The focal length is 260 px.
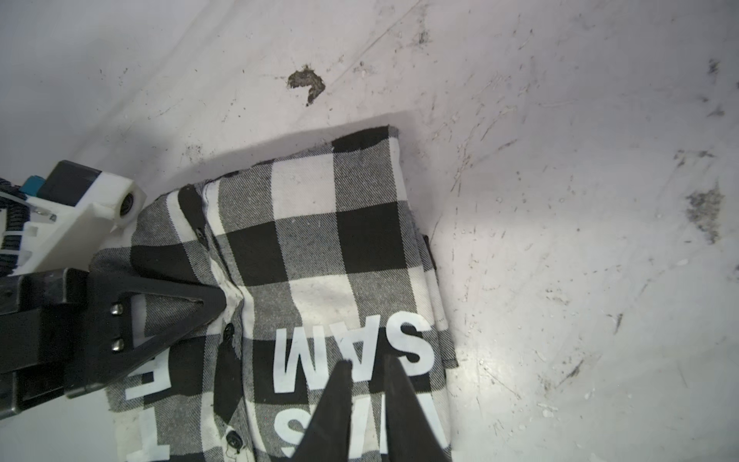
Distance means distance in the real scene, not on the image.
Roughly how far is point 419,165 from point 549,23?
0.107 meters

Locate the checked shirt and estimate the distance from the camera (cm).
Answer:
(320,247), 17.3 cm

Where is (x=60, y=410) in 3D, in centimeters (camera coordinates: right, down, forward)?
(-36.7, 20.9, 31.1)

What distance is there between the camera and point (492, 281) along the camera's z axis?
6.75 inches

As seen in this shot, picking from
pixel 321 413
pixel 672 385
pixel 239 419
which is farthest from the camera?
pixel 239 419

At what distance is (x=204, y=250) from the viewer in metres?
0.196

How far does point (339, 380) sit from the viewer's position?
0.081 m

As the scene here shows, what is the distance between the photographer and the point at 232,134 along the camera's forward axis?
0.220m

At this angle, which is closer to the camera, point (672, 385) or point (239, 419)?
point (672, 385)

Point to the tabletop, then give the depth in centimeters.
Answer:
[306,82], 19.9 centimeters

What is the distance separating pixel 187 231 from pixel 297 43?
0.157m

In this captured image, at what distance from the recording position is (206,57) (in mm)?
223

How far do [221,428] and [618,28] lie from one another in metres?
0.352

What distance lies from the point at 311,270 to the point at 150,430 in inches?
6.67

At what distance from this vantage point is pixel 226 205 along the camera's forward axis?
0.182 metres

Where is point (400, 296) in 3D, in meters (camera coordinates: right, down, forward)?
(0.022, 0.043, 0.166)

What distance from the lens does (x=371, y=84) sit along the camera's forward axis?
186 mm

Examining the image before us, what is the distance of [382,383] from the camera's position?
16.5 centimetres

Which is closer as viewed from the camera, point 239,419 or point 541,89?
point 541,89
